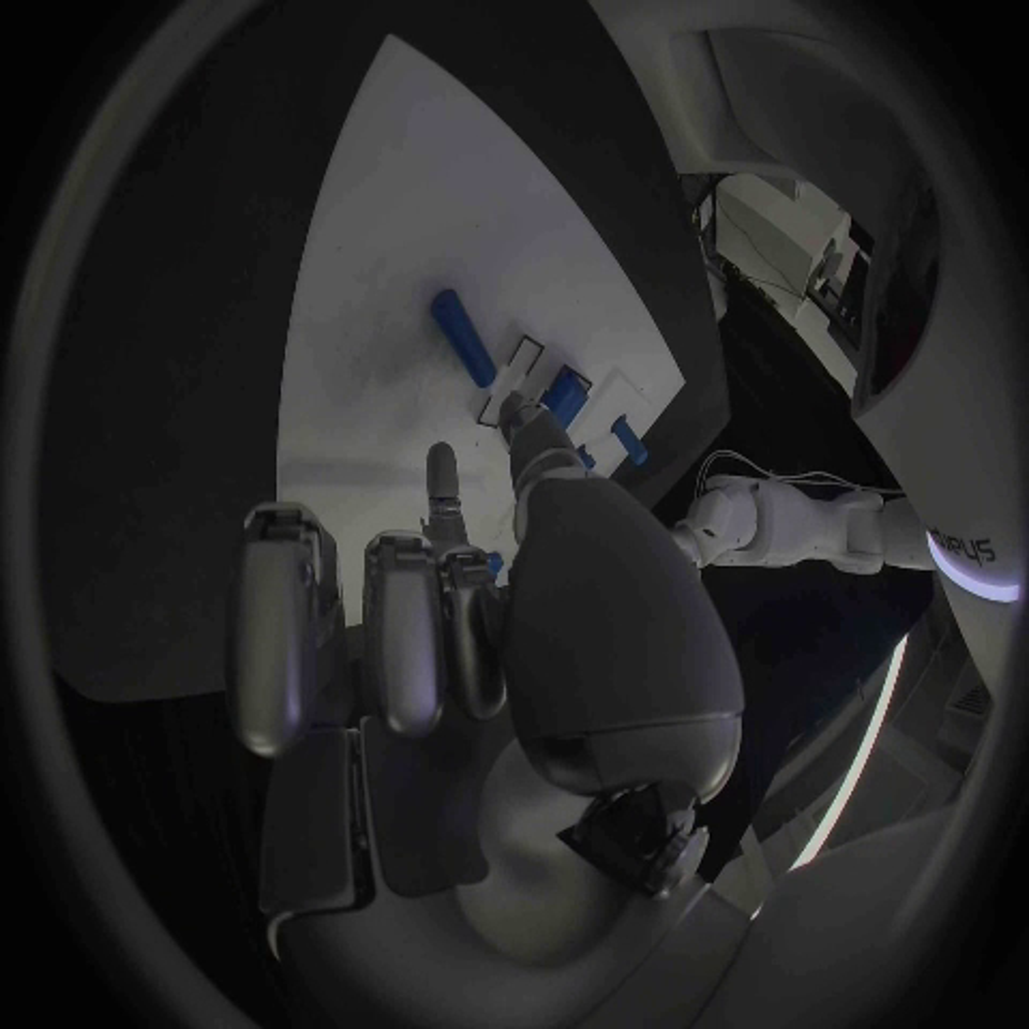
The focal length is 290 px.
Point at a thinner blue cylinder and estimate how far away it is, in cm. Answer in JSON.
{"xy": [449, 309], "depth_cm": 12.6}
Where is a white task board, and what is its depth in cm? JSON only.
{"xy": [363, 316], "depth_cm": 11.7}
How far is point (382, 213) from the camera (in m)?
0.090
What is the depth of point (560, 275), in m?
0.155
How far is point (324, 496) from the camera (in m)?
0.173
